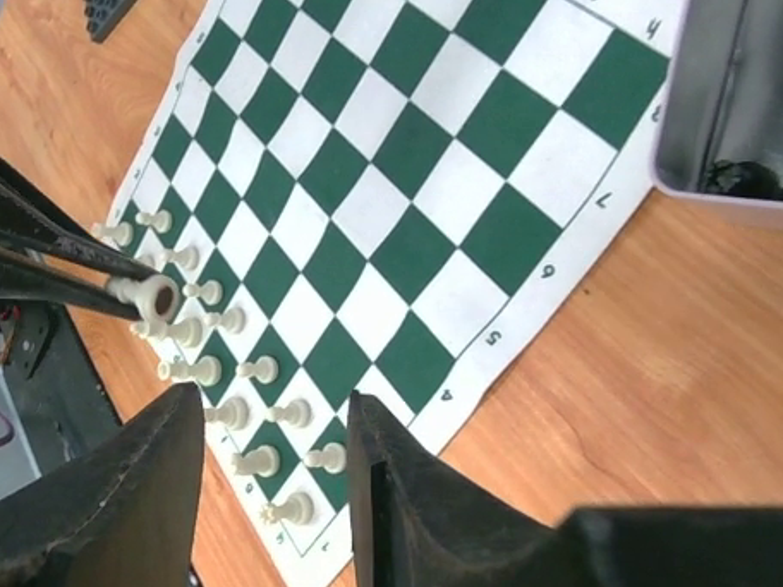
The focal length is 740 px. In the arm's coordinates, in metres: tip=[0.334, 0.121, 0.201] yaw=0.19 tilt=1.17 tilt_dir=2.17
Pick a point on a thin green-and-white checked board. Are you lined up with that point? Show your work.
Thin green-and-white checked board: at (392, 163)
Spot straight below the gripper: (624, 406)
Gap right in the image ~ -0.108 m
Gap up in the image ~ 0.123 m
Image right, in the arm's axes = (cos(yaw), sin(yaw)) = (cos(0.19), sin(0.19)) = (0.982, 0.189)
Image up, in the arm's axes = (-sin(yaw), cos(yaw)) = (-0.189, 0.982)
Move = gap right * image right + gap up * image up = -0.108 * (0.982, 0.189) + 0.123 * (-0.189, 0.982) = (-0.129, 0.100) m
New position = tip + move = (0.334, 0.121) + (-0.129, 0.100) = (0.205, 0.221) m
Distance to move = sqrt((-0.129)**2 + 0.100**2) = 0.163 m
Lined up (within 0.02 m)? 0.163 >= 0.02, so no
